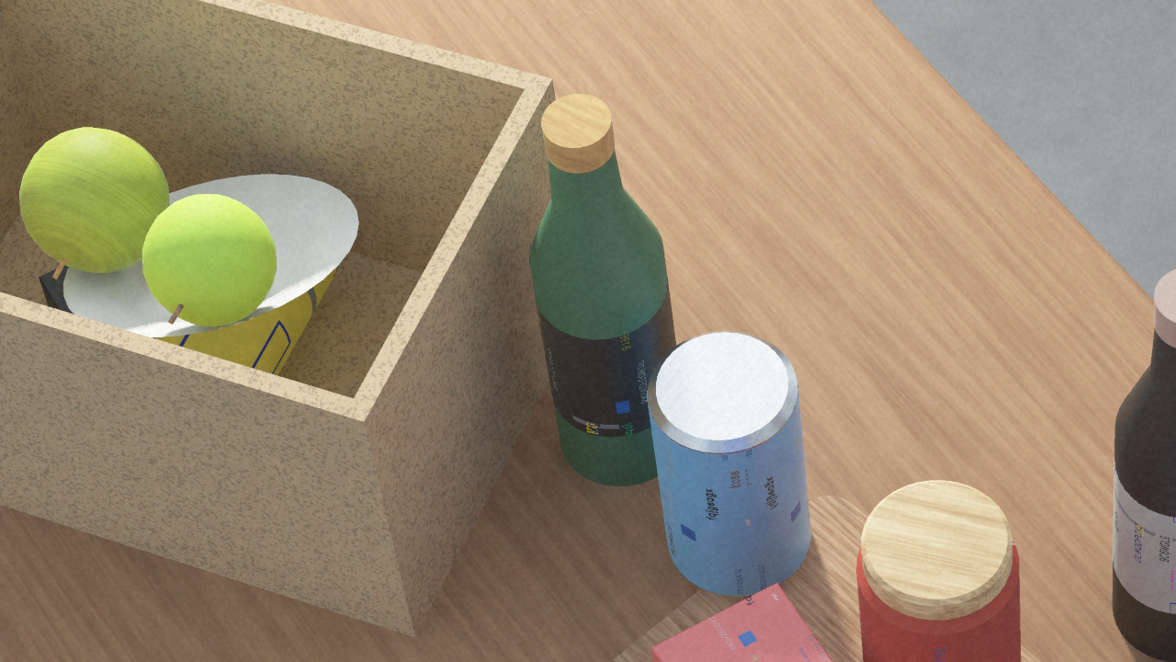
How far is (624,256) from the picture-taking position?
179.4 centimetres

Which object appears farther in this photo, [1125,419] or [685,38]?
[685,38]

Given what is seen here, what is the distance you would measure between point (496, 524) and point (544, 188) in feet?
0.525

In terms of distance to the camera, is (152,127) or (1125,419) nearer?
(1125,419)

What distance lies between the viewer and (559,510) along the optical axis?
1909 mm

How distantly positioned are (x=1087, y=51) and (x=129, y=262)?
1371mm

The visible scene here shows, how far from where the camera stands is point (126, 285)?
1.904m

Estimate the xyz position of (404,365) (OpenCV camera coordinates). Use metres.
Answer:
(-0.079, 0.015, 1.766)

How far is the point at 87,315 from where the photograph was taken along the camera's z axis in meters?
1.868

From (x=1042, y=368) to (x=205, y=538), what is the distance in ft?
1.311

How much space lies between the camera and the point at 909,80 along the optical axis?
2044 mm

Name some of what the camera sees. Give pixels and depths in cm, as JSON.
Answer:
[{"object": "can", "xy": [730, 462], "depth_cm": 178.1}]

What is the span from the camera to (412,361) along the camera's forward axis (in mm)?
1773

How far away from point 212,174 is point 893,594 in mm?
469

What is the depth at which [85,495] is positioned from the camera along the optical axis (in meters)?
1.897

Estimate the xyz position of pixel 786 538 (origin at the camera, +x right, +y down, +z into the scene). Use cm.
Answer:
(8.9, 9.3, 184.4)

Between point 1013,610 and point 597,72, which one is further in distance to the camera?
point 597,72

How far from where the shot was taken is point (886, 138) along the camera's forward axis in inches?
79.67
